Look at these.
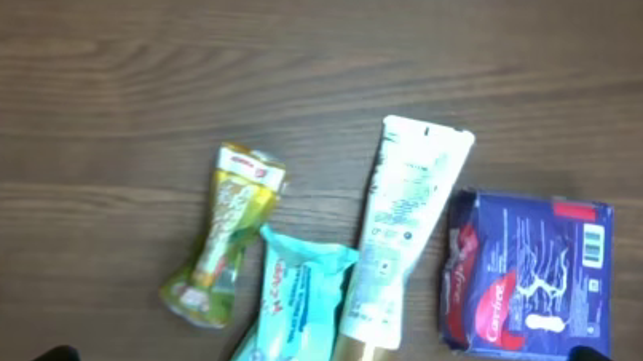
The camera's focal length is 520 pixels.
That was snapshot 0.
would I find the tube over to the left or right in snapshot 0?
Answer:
right
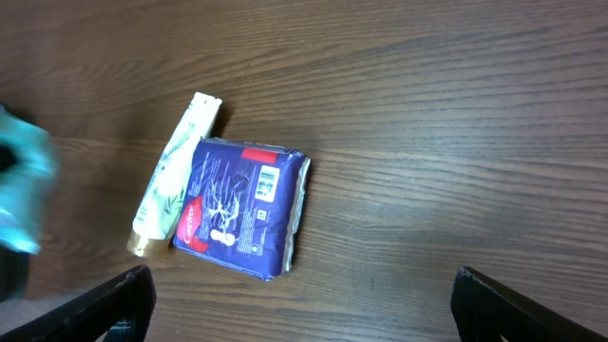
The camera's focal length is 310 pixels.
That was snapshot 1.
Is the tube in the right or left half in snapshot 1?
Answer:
left
